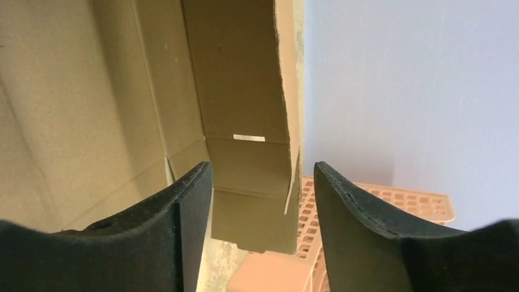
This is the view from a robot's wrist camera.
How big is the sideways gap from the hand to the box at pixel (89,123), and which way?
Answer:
Left: 101 millimetres
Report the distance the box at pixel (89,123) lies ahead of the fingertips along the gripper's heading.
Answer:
34 millimetres
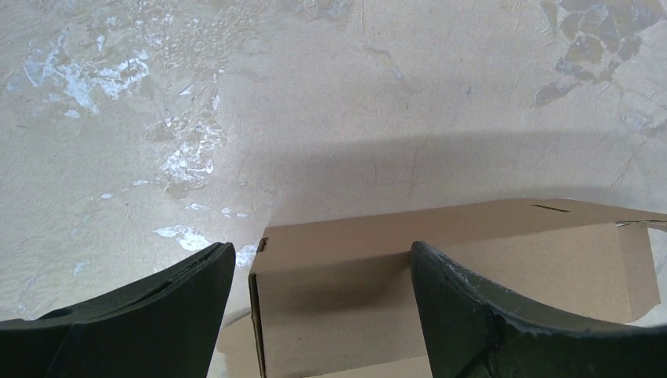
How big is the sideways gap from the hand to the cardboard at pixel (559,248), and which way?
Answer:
Right: 111 millimetres
